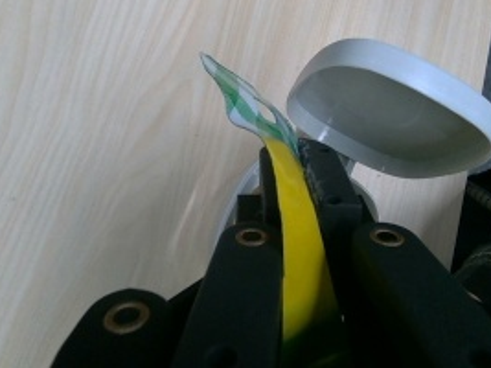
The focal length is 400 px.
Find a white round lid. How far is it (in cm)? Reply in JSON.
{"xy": [377, 103], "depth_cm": 16.1}
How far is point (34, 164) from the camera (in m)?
0.27
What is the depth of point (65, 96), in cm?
27.9
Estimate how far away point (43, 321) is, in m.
0.25
